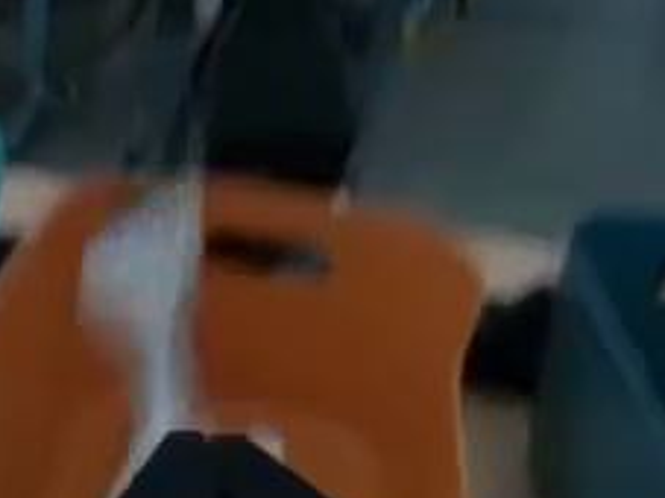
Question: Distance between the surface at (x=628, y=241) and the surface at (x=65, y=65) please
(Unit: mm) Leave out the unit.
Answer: 2829

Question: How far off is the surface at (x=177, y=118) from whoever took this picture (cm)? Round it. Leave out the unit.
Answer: 46

